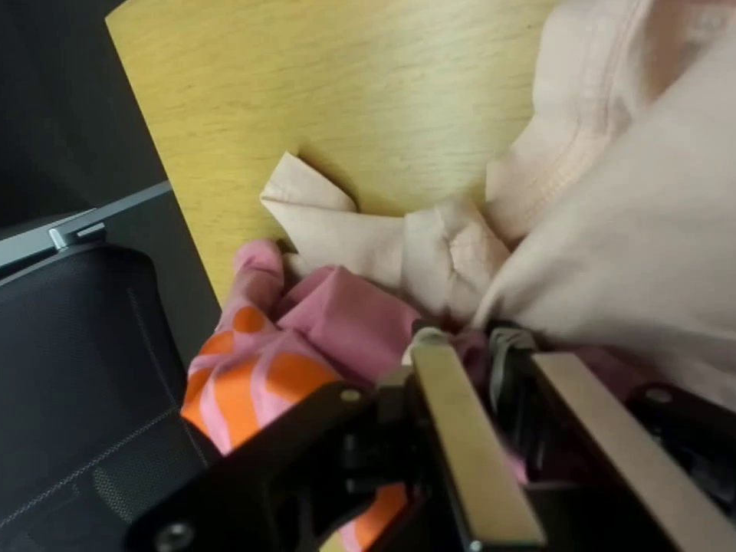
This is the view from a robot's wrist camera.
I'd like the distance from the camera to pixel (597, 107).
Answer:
Somewhere near 160 millimetres.
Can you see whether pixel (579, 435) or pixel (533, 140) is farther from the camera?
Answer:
pixel (533, 140)
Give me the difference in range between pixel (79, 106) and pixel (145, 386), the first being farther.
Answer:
Something like 1920 millimetres.
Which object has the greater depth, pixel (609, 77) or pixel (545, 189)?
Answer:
Pixel (545, 189) is further away.
